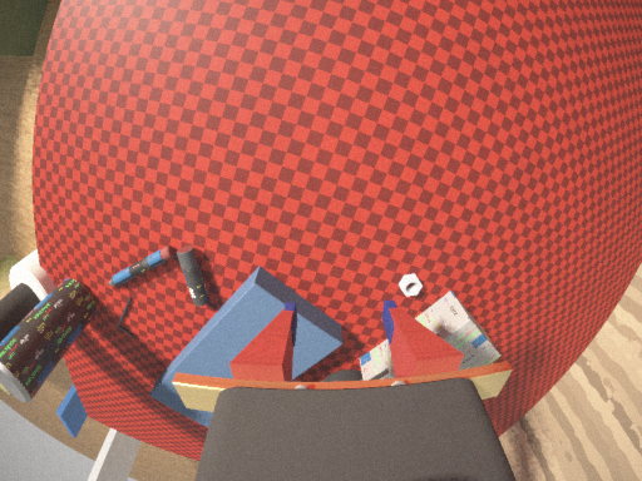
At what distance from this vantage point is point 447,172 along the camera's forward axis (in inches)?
7.82

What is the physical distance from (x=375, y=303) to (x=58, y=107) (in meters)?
0.331

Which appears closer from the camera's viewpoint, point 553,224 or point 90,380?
point 553,224

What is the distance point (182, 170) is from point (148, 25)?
0.117 meters

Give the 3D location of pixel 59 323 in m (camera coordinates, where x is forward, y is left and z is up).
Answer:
(0.183, 0.236, -0.075)

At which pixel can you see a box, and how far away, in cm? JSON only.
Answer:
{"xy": [241, 330], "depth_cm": 22.1}

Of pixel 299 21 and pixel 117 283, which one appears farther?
pixel 117 283

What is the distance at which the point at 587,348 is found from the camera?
1.016ft

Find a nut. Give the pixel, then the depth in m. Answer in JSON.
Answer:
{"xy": [413, 288], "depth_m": 0.235}

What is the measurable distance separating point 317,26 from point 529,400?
0.569 metres

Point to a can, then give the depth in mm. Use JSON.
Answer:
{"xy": [44, 338], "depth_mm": 161}

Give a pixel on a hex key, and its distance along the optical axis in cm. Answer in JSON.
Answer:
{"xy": [123, 317], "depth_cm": 24.7}

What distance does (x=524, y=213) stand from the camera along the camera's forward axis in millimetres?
213

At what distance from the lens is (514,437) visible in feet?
1.215

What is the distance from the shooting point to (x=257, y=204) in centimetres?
20.6

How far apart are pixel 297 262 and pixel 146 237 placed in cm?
12.9

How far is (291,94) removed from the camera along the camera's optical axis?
17.5cm

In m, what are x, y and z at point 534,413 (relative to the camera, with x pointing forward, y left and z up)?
(0.356, -0.378, -0.307)

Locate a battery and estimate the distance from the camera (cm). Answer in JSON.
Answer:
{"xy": [193, 276], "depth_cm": 21.4}

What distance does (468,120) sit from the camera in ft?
0.598

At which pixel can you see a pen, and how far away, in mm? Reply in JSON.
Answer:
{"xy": [143, 266], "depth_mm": 213}

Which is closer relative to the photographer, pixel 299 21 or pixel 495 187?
pixel 299 21

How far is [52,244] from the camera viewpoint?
213 mm
